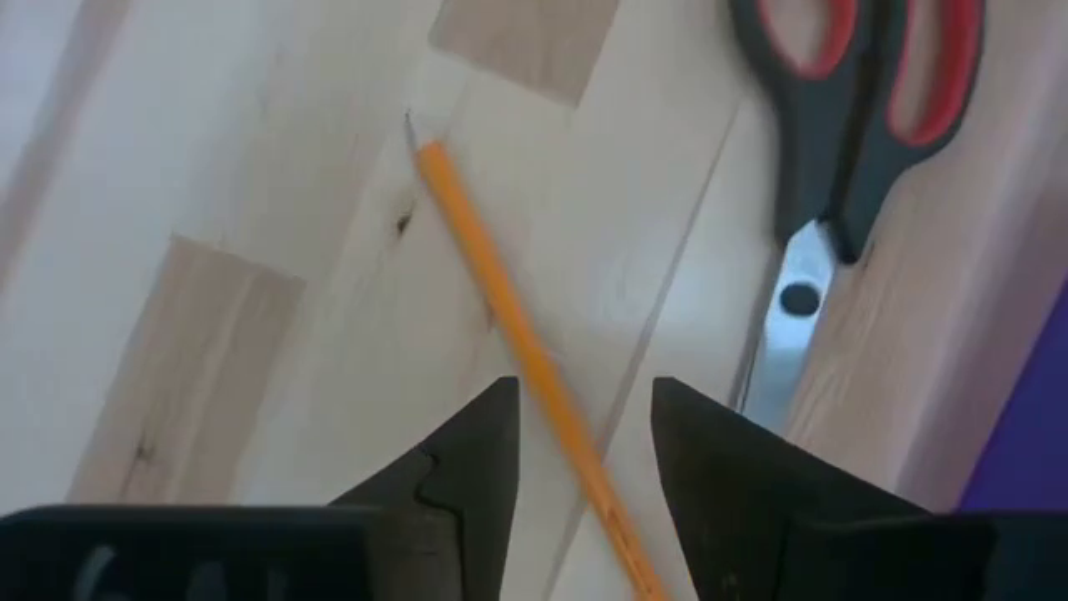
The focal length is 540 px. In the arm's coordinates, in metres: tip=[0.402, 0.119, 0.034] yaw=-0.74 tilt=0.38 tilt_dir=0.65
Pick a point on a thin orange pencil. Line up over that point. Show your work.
Thin orange pencil: pixel (526, 361)
Spot straight below the gripper: (561, 371)
Offset right in the image ~ -0.010 m
Offset up in the image ~ 0.003 m
Image right, in the arm's axes = (cos(yaw), sin(yaw)) = (cos(-0.74), sin(-0.74)) = (0.738, -0.674)
Image up, in the arm's axes = (-sin(yaw), cos(yaw)) = (0.674, 0.738)
Move = offset right * image right + offset up * image up = -0.010 * (0.738, -0.674) + 0.003 * (0.674, 0.738) = (-0.005, 0.009) m
Target = tip + move = (0.402, 0.119) + (-0.005, 0.009) = (0.397, 0.128) m
Distance to move = sqrt((-0.005)**2 + 0.009**2) = 0.010 m
Lined up before moving (within 0.02 m)? 0.010 < 0.02, so yes
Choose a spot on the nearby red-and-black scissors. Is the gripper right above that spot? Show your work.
Nearby red-and-black scissors: pixel (843, 124)
Spot straight below the gripper: (561, 371)
Offset right in the image ~ 0.079 m
Offset up in the image ~ 0.071 m
Image right, in the arm's axes = (cos(yaw), sin(yaw)) = (cos(-0.74), sin(-0.74)) = (0.738, -0.674)
Image up, in the arm's axes = (-sin(yaw), cos(yaw)) = (0.674, 0.738)
Move = offset right * image right + offset up * image up = 0.079 * (0.738, -0.674) + 0.071 * (0.674, 0.738) = (0.106, -0.001) m
Target = tip + move = (0.402, 0.119) + (0.106, -0.001) = (0.508, 0.118) m
Distance to move = sqrt(0.106**2 + (-0.001)**2) = 0.106 m
Lined up (within 0.02 m)? 0.106 >= 0.02, so no
